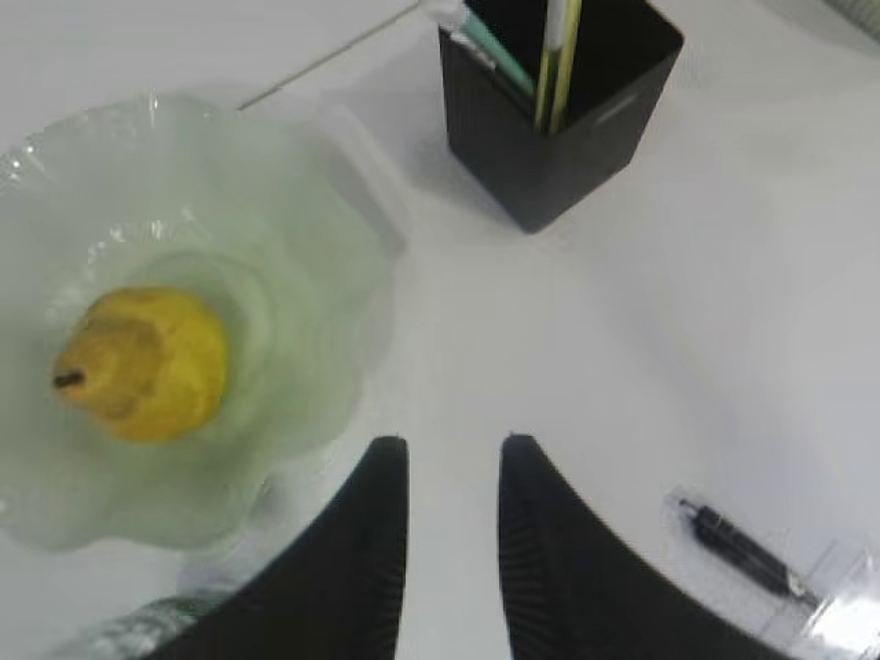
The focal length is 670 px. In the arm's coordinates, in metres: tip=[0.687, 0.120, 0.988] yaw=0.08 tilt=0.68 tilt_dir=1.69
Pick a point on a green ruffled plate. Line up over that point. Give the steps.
Green ruffled plate: at (323, 206)
Where the gripper would land: (458, 513)
Error right in the image ≈ -0.065 m
Error up in the image ≈ 0.139 m
Image right, in the arm's axes = (cos(yaw), sin(yaw)) = (cos(0.08), sin(0.08)) = (0.997, 0.080)
Image up, in the arm's axes = (-sin(yaw), cos(yaw)) = (-0.080, 0.997)
Move = error right × image right + error up × image up = -0.065 × (0.997, 0.080) + 0.139 × (-0.080, 0.997) = (-0.076, 0.133) m
New position = tip + move = (0.687, 0.120) + (-0.076, 0.133) = (0.611, 0.253) m
Length of the move = √((-0.076)² + 0.133²) = 0.153 m
Lined up to begin with (within 0.02 m)? 0.153 ≥ 0.02, so no
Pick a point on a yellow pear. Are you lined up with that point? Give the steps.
Yellow pear: at (145, 362)
Where the gripper would land: (458, 513)
Error right in the image ≈ -0.132 m
Error up in the image ≈ 0.059 m
Image right, in the arm's axes = (cos(yaw), sin(yaw)) = (cos(0.08), sin(0.08)) = (0.997, 0.080)
Image up, in the arm's axes = (-sin(yaw), cos(yaw)) = (-0.080, 0.997)
Move = error right × image right + error up × image up = -0.132 × (0.997, 0.080) + 0.059 × (-0.080, 0.997) = (-0.136, 0.048) m
New position = tip + move = (0.687, 0.120) + (-0.136, 0.048) = (0.551, 0.168) m
Length of the move = √((-0.136)² + 0.048²) = 0.144 m
Lined up (within 0.02 m)? 0.144 ≥ 0.02, so no
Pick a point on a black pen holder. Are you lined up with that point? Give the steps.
Black pen holder: at (564, 109)
Where the gripper would land: (458, 513)
Error right in the image ≈ 0.050 m
Error up in the image ≈ 0.187 m
Image right, in the arm's axes = (cos(yaw), sin(yaw)) = (cos(0.08), sin(0.08)) = (0.997, 0.080)
Image up, in the arm's axes = (-sin(yaw), cos(yaw)) = (-0.080, 0.997)
Move = error right × image right + error up × image up = 0.050 × (0.997, 0.080) + 0.187 × (-0.080, 0.997) = (0.035, 0.190) m
New position = tip + move = (0.687, 0.120) + (0.035, 0.190) = (0.722, 0.310) m
Length of the move = √(0.035² + 0.190²) = 0.193 m
Lined up (within 0.02 m)? 0.193 ≥ 0.02, so no
